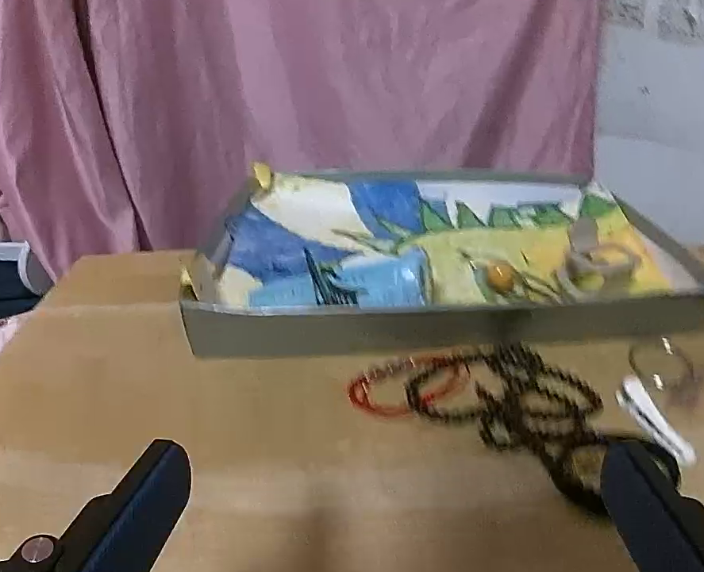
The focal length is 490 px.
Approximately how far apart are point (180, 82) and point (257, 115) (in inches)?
6.39

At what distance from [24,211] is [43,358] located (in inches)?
20.22

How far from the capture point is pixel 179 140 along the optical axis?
84.1 cm

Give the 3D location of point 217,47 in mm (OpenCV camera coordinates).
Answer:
(-255, -439, 802)

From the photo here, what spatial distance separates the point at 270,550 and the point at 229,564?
1.7 cm

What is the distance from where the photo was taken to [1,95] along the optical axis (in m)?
0.598

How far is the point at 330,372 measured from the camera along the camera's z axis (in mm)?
262

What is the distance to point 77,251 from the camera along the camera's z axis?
0.716 meters

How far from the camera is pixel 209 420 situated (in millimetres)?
232

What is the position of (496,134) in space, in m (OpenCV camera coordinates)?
(0.269, -0.289, 0.864)

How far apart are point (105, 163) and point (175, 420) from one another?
2.250 ft

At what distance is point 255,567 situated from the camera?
161mm

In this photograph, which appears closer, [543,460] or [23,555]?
[23,555]

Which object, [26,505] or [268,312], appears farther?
[268,312]

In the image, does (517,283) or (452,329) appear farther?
(517,283)

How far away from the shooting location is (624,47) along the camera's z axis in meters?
0.820

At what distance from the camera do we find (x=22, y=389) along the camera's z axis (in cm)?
24.8
